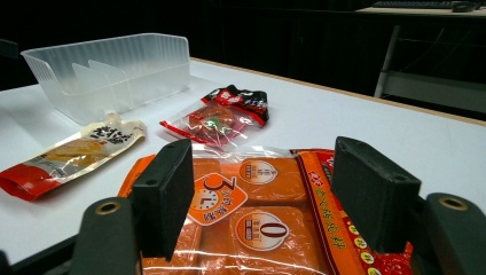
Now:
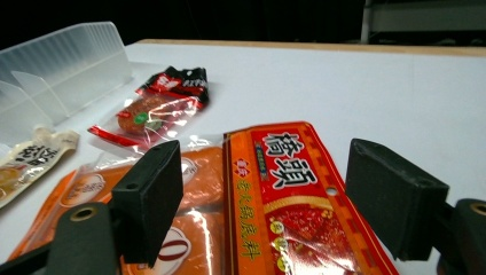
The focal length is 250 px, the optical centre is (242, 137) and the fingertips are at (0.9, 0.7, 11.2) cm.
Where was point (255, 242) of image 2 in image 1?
[339, 237]
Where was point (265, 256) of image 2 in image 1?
[349, 248]
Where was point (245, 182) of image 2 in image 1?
[321, 190]
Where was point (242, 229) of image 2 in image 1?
[327, 226]
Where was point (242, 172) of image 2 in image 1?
[317, 182]
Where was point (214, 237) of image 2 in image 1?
[306, 227]
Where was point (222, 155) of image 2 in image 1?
[297, 166]
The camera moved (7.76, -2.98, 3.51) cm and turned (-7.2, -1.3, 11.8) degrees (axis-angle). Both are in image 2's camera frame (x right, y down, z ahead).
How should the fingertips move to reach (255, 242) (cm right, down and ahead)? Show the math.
Same point in image 1: (339, 237)
Lens distortion: small
With the camera's turn undone = (339, 237) rotated by (7.2, 1.3, -11.8) degrees = (357, 182)
Disparity in x = 357 - 255 = 102 px
Pixels from centre = 357 - 242 = 115 px
Depth = (focal length · move right - pixels from centre · move ahead) / disparity = (250 · 7.76 - 115 · 3.51) / 102 = (1940 - 403.65) / 102 = 1536.35 / 102 = 15.1 cm
Right of the camera = (x - centre x) · depth / focal length = (255 - 242) · 15.1 / 250 = 0.8 cm
Down from the camera = (y - centre y) · depth / focal length = (242 - 137) · 15.1 / 250 = 6.3 cm
Offset = (right, down, depth) - fingertips = (0.8, 6.3, 15.1) - (0.9, 0.7, 11.2) = (-0.1, 5.6, 3.9) cm
If I closed now, would that point be between the fingertips? no
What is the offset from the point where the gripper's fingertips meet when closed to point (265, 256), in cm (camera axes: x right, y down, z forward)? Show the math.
Same point in image 1: (349, 248)
Lens distortion: small
With the camera's turn undone = (349, 248) rotated by (7.2, 1.3, -11.8) degrees = (368, 190)
Disparity in x = 368 - 265 = 103 px
Pixels from centre = 368 - 242 = 126 px
Depth = (focal length · move right - pixels from centre · move ahead) / disparity = (250 · 7.76 - 126 · 3.51) / 103 = (1940 - 442.26) / 103 = 1497.74 / 103 = 14.5 cm
Right of the camera = (x - centre x) · depth / focal length = (265 - 242) · 14.5 / 250 = 1.3 cm
Down from the camera = (y - centre y) · depth / focal length = (256 - 137) · 14.5 / 250 = 6.9 cm
Offset = (right, down, depth) - fingertips = (1.3, 6.9, 14.5) - (0.9, 0.7, 11.2) = (0.4, 6.2, 3.3) cm
If I closed now, would that point be between the fingertips? no
